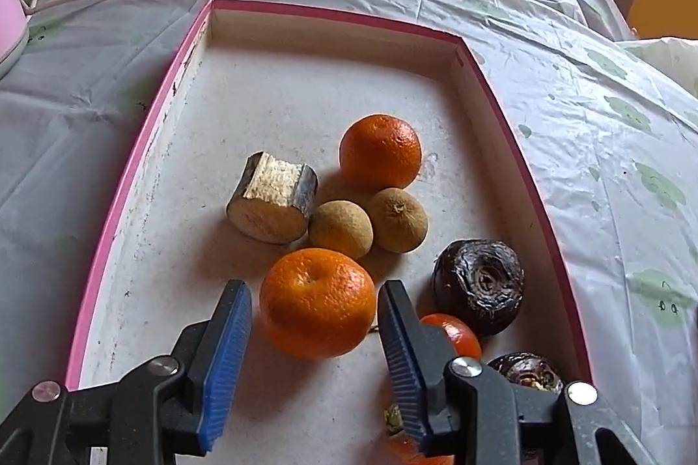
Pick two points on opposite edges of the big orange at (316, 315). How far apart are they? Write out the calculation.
Actual size ~ 3.7 cm
Opposite edges: (313, 360), (321, 248)
Size in the image = sqrt((321 - 313)**2 + (360 - 248)**2) = 112 px
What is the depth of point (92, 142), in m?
0.20
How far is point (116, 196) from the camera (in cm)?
14.2
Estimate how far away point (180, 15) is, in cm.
29.3
